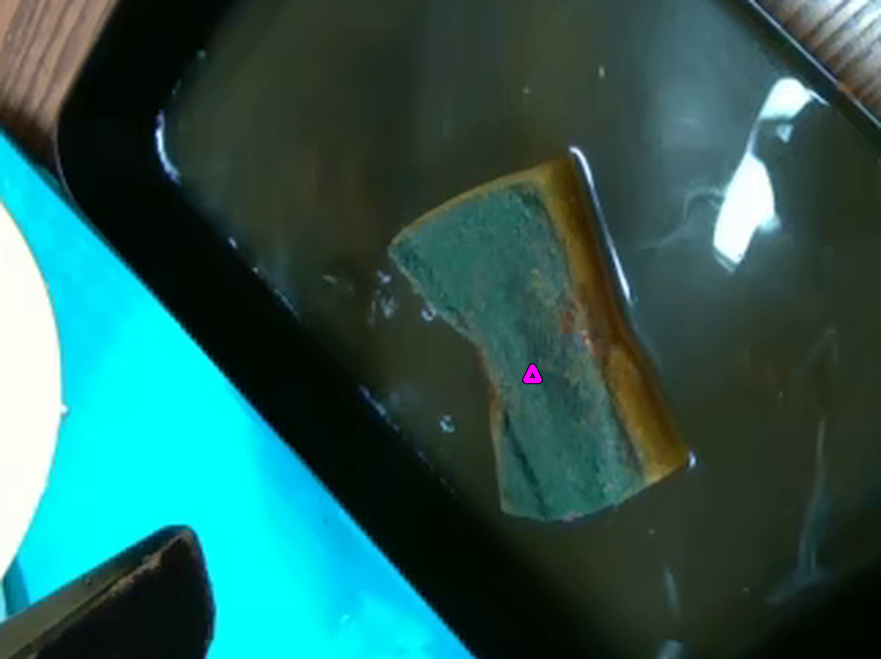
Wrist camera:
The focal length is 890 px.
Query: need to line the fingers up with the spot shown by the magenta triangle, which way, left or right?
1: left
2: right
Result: 1
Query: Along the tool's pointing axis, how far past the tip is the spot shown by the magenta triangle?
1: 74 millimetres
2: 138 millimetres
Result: 2
